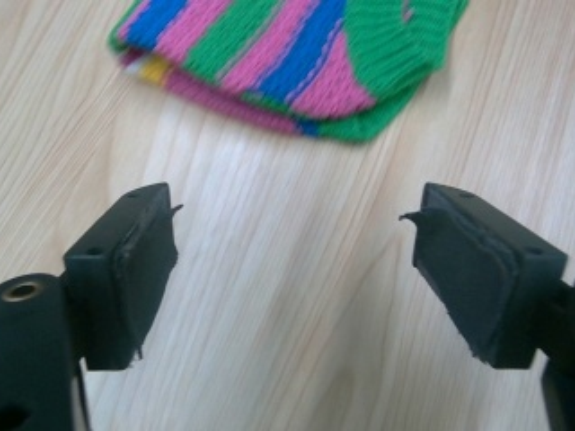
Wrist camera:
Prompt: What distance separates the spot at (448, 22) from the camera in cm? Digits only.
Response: 16.2

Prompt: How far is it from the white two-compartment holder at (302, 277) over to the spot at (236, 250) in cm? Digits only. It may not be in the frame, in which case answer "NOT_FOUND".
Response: NOT_FOUND

